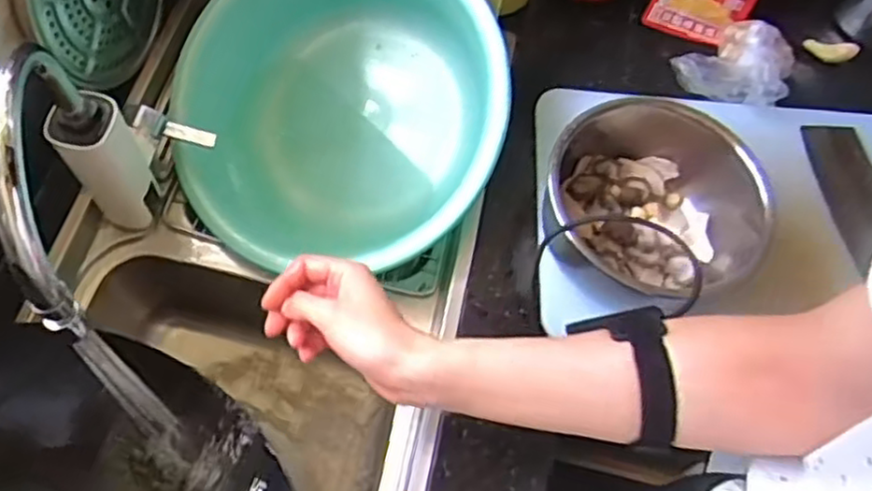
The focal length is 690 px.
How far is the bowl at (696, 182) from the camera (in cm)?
66.3
